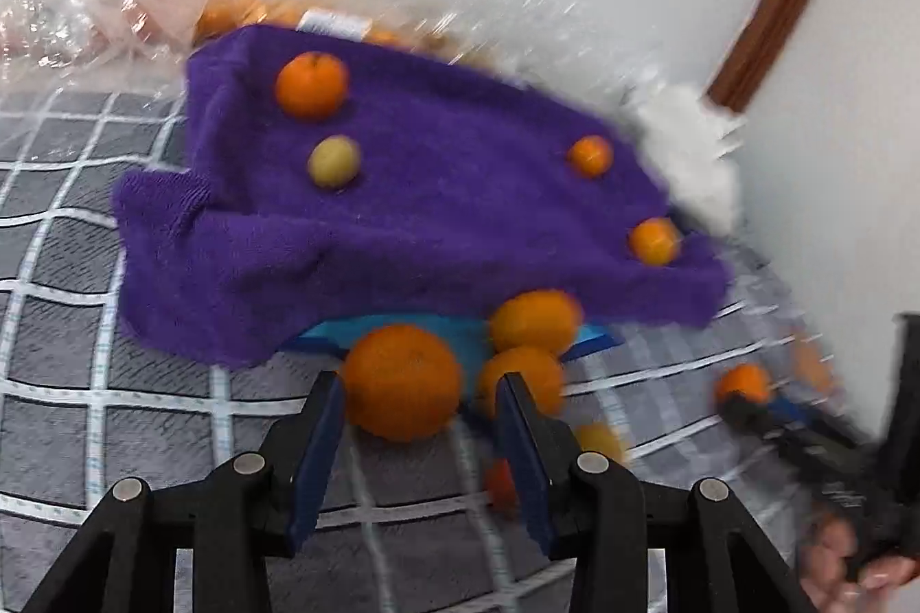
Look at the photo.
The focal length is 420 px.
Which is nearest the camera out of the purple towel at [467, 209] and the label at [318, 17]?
the purple towel
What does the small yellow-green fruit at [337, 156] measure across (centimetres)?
2.8 centimetres
